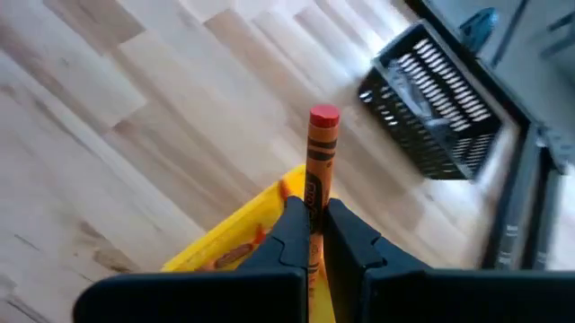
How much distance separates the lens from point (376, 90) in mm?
289

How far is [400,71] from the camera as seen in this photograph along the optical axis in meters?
0.342

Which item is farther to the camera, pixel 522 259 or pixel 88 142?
pixel 522 259

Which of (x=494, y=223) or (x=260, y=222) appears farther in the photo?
(x=494, y=223)

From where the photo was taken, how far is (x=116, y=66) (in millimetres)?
221

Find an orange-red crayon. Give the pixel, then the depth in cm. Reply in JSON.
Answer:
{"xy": [318, 161], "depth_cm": 9.1}

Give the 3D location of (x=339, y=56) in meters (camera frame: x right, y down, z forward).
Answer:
(0.052, -0.117, 0.325)

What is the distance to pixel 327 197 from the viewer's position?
9.8cm

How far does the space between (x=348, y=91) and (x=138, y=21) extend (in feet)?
0.678

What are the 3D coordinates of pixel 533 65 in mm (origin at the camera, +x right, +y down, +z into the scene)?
(2135, -859, 2558)

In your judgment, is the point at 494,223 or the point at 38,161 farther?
the point at 494,223

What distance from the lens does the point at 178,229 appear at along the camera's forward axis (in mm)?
205

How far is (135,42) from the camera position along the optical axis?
234 millimetres

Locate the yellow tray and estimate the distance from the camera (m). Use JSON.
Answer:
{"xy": [235, 241], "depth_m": 0.177}

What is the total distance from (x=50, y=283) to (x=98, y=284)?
0.188 m

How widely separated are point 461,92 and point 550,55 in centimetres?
339.3

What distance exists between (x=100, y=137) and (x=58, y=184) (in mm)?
39

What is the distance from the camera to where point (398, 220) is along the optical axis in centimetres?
29.0

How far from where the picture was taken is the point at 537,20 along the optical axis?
114.31 inches
